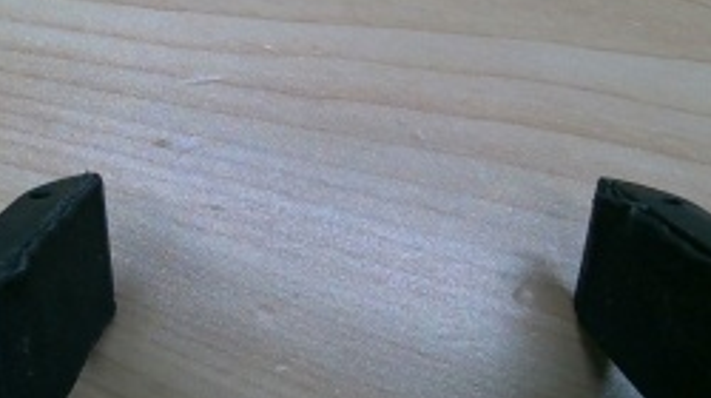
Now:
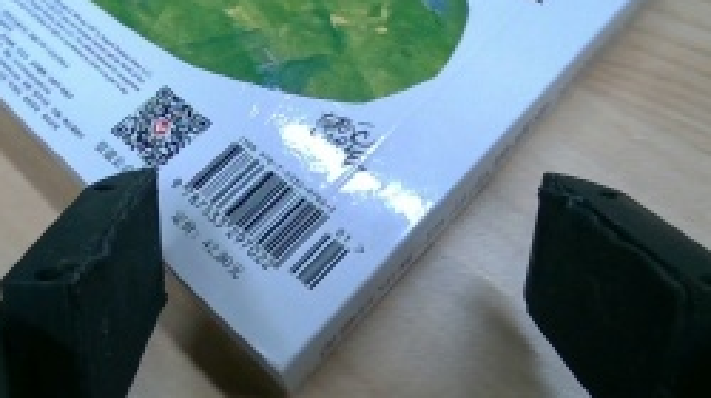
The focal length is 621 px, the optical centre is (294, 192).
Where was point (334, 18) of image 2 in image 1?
out of view
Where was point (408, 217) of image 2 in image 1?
moved
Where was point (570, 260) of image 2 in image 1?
on the gripper
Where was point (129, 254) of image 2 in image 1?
on the gripper
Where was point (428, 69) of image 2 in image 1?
out of view
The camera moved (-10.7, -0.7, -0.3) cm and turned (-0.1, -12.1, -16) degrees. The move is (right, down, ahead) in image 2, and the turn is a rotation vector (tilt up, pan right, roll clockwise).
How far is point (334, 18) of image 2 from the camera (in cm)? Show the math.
Same point in image 1: out of view, so can't triangulate
Depth: about 11.9 cm
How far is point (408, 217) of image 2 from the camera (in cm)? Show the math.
Same point in image 1: it moved, so can't triangulate
Depth: about 9.7 cm
